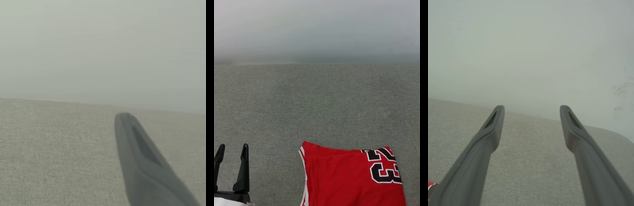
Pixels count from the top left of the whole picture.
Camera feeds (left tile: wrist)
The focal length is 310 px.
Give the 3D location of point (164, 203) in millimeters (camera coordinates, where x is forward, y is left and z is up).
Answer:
(72, -14, -23)

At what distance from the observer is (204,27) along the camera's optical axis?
0.70 meters

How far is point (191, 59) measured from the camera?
72.7 centimetres

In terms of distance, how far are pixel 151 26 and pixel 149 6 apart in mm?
43

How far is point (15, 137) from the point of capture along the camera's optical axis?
370 millimetres

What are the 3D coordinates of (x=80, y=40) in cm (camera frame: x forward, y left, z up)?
(65.8, 4.8, 13.3)

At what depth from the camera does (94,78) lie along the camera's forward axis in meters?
0.70

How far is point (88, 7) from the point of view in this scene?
63.1 centimetres

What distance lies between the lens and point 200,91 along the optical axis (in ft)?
2.53

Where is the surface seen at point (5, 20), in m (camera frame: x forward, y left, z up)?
(0.611, 0.196, 0.169)

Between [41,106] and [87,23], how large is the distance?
254mm

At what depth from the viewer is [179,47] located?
2.325 feet

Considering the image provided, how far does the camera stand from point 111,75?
0.71 metres

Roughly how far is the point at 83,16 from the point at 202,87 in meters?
0.34

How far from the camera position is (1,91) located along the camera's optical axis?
0.68 metres

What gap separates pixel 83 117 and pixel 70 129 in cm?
4.8

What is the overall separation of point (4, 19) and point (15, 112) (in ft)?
0.87
